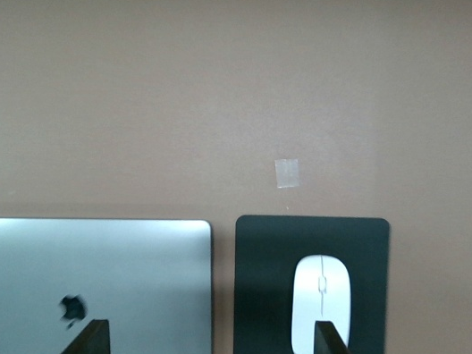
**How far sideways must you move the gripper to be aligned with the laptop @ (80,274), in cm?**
left by 16.1

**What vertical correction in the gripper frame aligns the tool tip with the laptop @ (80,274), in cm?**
down by 4.2

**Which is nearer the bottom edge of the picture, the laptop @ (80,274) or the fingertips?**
the fingertips

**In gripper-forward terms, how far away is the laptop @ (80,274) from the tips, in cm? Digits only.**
21.4

